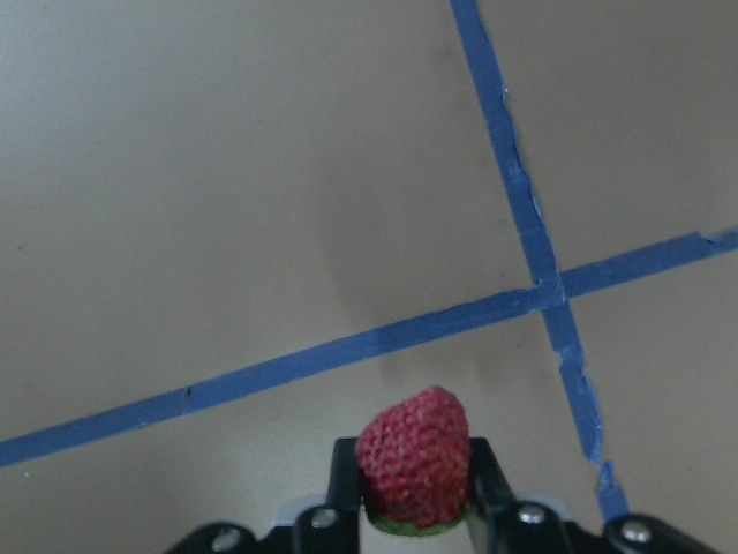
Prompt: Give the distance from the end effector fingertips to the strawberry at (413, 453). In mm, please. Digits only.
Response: 26

